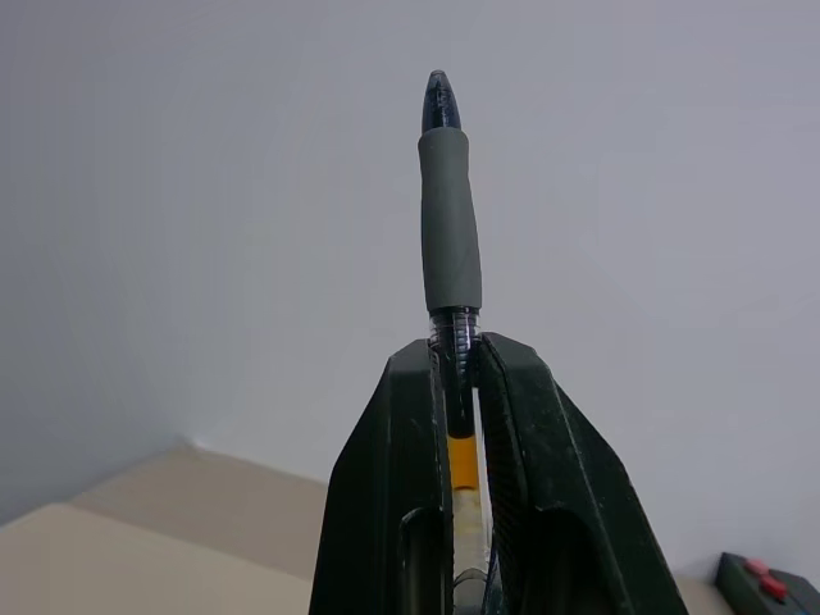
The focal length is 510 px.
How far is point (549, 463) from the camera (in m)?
0.063
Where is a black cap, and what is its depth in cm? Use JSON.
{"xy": [440, 112], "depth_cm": 12.0}
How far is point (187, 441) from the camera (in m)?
0.646
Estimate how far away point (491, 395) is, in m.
0.082
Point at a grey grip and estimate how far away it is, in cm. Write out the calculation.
Position in the image: (451, 262)
Opposite edges: (421, 220), (474, 216)
Apparent size = √((474 - 421)² + (220 - 216)²) = 53 px
Real size ≈ 1.2 cm
Distance = focal length × real size / apparent size = 510 × 1.2 / 53 = 11.5 cm
